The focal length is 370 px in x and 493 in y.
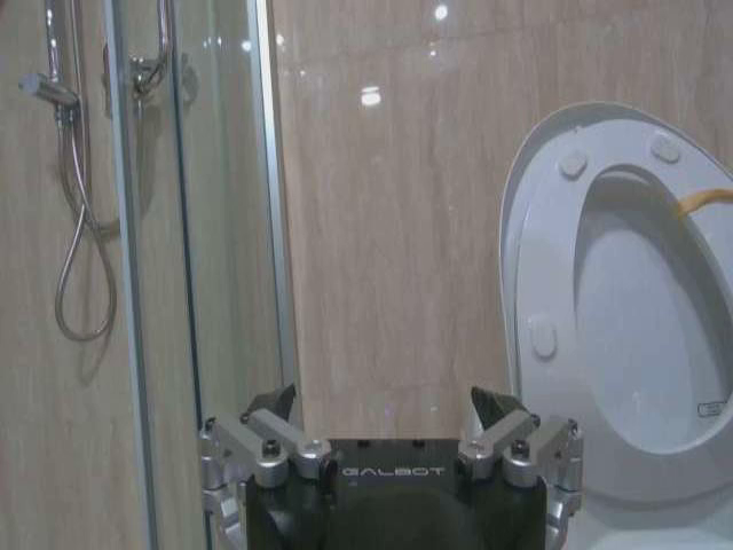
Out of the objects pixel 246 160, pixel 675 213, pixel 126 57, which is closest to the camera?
pixel 126 57

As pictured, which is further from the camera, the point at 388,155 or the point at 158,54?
the point at 388,155

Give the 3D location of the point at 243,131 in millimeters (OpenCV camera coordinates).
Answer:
(-265, -233, 777)

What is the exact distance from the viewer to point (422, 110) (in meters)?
0.879

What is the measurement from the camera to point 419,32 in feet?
2.913

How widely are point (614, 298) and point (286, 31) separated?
830 mm

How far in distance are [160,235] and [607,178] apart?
625 millimetres

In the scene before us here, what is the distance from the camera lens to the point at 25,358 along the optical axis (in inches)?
36.90

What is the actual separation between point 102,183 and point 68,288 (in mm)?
217

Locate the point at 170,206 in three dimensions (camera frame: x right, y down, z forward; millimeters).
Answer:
(-243, -66, 451)

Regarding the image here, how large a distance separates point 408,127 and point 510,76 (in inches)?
10.06

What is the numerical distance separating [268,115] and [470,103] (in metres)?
0.473

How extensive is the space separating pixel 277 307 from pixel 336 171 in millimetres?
278

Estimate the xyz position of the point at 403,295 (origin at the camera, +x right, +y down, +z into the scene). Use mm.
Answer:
(78, 27, 857)

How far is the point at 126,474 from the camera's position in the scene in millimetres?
894

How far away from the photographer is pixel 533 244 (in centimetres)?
52.1

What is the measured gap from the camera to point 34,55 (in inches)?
38.13

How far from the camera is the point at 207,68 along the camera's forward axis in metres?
0.622

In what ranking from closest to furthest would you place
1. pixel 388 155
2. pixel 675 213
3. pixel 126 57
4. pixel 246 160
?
pixel 126 57, pixel 675 213, pixel 246 160, pixel 388 155

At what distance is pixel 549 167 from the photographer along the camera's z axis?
0.561m

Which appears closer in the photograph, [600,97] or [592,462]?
[592,462]

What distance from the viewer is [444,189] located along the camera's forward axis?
0.864 meters

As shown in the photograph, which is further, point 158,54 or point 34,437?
point 34,437
